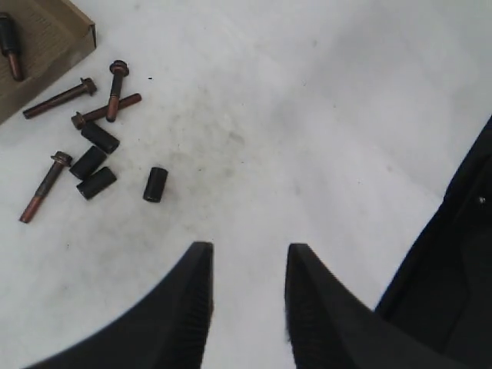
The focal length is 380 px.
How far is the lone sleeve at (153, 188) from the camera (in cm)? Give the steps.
True size ≈ 3.5 cm
Edges: (150, 201), (160, 168)
Size in the image = √((160 − 150)² + (201 − 168)²) = 34 px
Distance = focal length × true size / size in the image = 380 × 3.5 / 34 = 39.1 cm
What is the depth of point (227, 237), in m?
0.40
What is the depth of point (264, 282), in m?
0.39
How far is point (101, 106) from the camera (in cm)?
40.3
